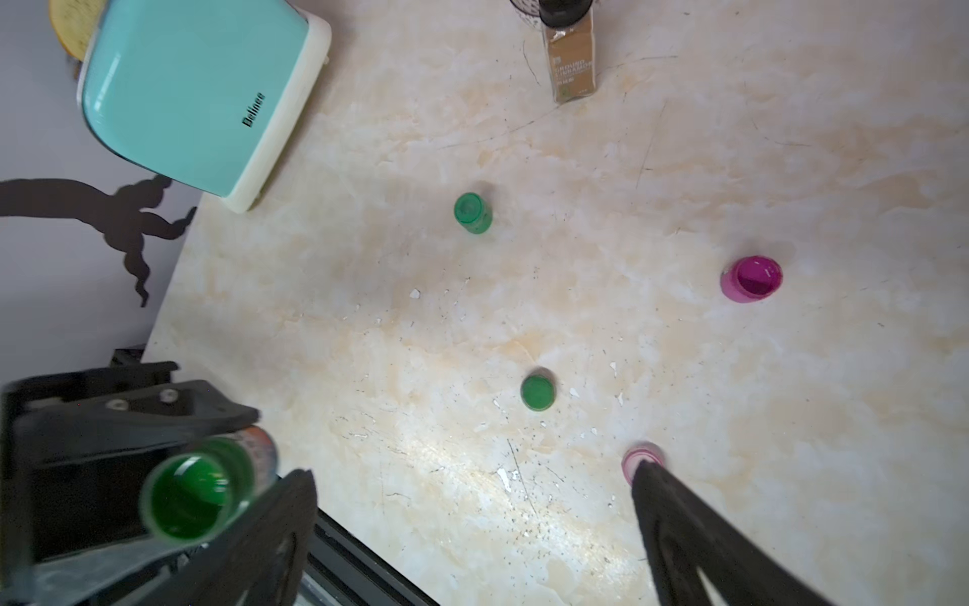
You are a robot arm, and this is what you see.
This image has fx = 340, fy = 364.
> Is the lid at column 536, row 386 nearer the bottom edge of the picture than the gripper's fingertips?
no
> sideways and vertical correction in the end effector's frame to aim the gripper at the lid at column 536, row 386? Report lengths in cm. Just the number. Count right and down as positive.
+6.0, +13.2
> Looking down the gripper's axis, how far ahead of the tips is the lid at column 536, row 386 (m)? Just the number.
0.191
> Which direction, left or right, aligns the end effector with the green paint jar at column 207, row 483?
left
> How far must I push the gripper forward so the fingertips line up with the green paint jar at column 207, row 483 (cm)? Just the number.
1.8
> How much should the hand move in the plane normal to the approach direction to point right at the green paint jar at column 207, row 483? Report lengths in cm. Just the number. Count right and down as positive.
-9.8, +2.6
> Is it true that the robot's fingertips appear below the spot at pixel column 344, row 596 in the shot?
no
